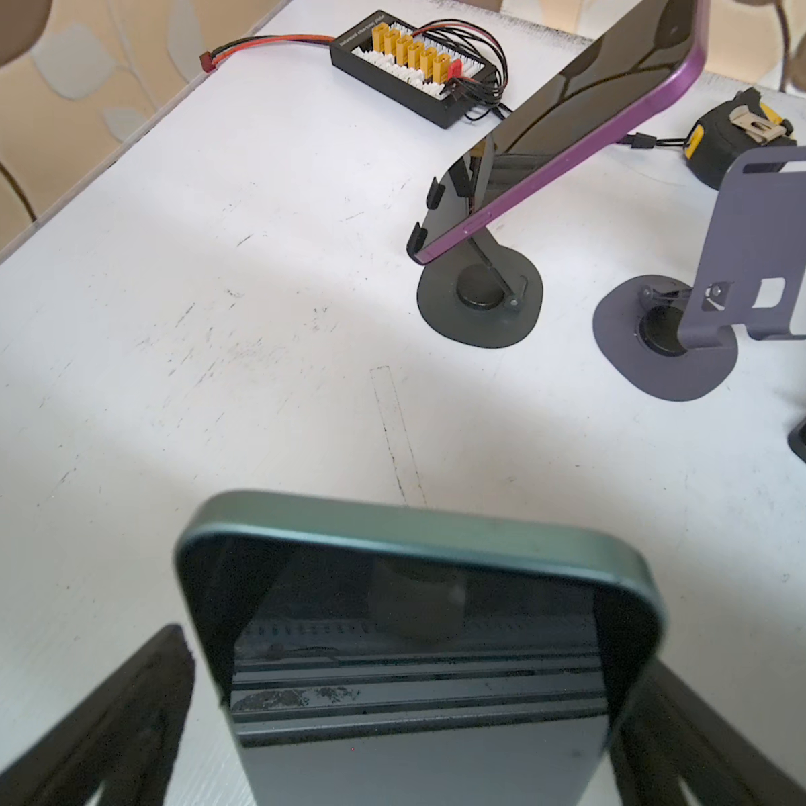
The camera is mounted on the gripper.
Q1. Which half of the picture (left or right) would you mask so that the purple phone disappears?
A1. Right

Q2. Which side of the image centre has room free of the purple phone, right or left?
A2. Left

